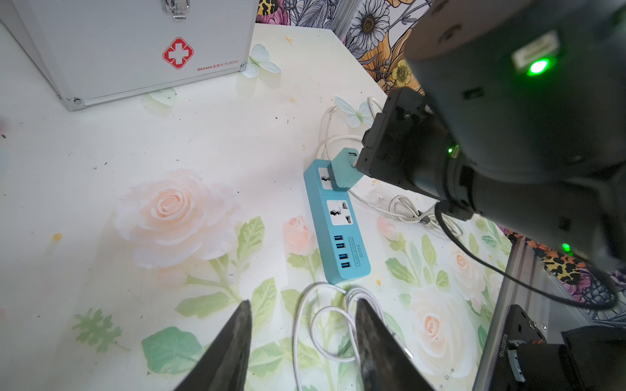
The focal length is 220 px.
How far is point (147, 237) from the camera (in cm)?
22.1
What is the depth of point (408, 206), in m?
0.414
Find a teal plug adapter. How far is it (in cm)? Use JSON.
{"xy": [344, 169], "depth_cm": 29.1}
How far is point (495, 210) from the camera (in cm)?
11.7
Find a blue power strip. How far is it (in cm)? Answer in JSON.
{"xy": [318, 209], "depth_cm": 30.3}
